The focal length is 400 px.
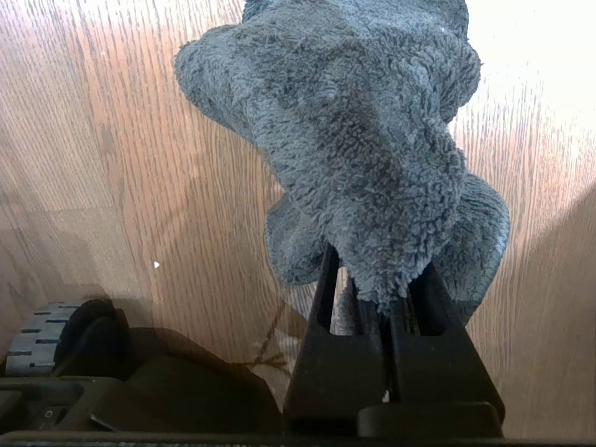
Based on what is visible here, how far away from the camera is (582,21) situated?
38.7 centimetres

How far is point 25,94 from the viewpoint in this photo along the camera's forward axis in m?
0.456

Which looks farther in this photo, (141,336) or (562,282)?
(141,336)

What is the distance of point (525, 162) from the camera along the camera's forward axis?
446 millimetres

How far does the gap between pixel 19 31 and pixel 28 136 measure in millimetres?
109

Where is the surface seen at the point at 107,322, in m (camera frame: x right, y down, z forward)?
(-0.240, 0.124, 0.522)

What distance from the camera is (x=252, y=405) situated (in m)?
0.530

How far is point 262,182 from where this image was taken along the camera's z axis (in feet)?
1.553

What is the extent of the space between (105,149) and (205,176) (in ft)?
0.374

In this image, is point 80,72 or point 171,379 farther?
point 171,379

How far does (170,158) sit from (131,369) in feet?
0.959

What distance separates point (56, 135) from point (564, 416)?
82.0cm

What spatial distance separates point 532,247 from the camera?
48.7 centimetres

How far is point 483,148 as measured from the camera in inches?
17.44

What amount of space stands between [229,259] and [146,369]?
16.6 cm

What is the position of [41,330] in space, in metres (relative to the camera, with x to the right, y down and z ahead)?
(-0.274, 0.115, 0.449)

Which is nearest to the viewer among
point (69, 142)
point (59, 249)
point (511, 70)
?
point (511, 70)

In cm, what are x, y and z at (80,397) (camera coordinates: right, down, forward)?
(-19.5, 15.6, 37.3)

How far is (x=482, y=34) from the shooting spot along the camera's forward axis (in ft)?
1.309

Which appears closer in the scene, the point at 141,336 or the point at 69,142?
the point at 69,142

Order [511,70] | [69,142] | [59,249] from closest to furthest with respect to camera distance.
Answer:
[511,70] < [69,142] < [59,249]

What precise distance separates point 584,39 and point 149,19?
459 mm

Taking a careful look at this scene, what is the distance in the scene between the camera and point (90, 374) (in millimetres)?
464
